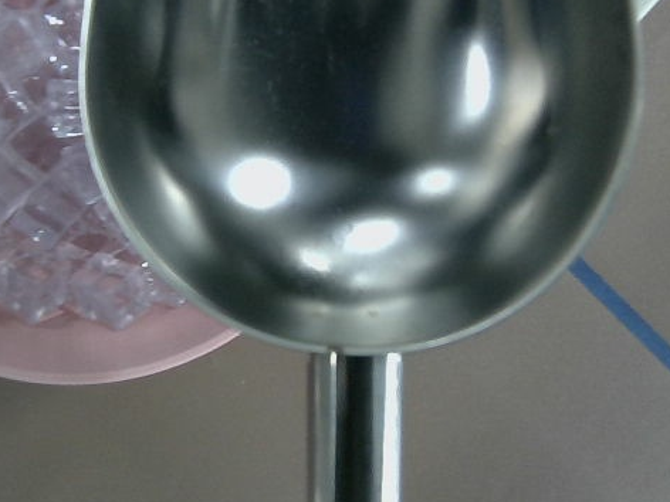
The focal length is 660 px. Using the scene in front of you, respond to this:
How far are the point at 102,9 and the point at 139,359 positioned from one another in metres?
0.134

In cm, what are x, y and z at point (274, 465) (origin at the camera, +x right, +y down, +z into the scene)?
(-3.0, 10.7, 33.1)

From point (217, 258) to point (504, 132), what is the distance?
0.067 m

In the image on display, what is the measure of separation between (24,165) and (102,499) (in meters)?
0.167

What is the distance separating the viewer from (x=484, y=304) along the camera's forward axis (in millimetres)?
131

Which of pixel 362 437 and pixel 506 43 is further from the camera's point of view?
pixel 506 43

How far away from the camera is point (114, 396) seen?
31.4 cm

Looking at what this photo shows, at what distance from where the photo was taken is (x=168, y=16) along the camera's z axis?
0.137m

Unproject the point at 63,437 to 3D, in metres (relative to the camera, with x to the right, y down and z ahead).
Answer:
(-0.129, 0.089, 0.310)

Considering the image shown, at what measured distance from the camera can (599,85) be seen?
5.56 inches

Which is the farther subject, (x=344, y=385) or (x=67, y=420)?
(x=67, y=420)

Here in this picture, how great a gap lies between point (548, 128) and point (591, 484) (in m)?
0.286

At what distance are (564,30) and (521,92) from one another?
0.64 inches

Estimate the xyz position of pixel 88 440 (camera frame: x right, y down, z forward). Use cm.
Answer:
(-11.8, 9.1, 31.3)

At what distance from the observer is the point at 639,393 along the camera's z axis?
0.372 m

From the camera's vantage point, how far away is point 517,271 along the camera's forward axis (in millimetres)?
135

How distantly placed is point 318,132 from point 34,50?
0.538 feet

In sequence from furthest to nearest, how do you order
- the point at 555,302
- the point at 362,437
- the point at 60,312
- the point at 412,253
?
the point at 555,302
the point at 60,312
the point at 412,253
the point at 362,437

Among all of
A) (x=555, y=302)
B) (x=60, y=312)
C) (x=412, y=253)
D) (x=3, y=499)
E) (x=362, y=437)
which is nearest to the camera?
(x=362, y=437)

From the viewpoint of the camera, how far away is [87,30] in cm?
12.9

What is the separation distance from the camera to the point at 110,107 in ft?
0.423

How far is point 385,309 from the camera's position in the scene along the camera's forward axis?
128 millimetres

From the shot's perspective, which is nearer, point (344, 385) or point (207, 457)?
point (344, 385)
